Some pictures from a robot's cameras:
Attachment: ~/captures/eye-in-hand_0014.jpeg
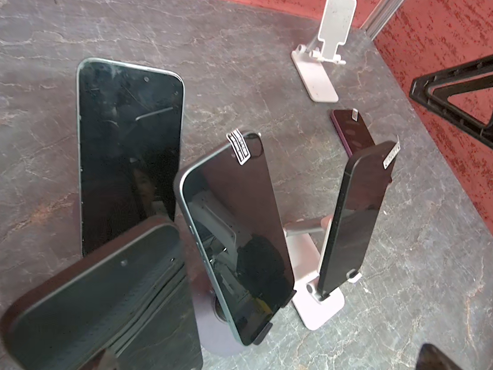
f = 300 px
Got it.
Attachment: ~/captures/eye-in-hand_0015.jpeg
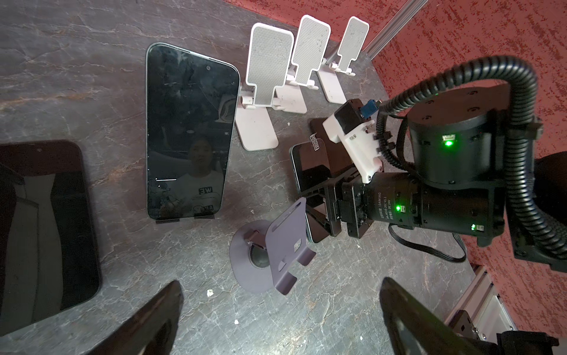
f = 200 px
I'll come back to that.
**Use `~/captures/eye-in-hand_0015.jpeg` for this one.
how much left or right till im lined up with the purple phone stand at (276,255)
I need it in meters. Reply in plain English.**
My estimate is 0.003 m to the left.

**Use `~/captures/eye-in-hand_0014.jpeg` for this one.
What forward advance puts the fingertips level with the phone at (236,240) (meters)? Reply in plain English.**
The phone at (236,240) is 0.110 m ahead.

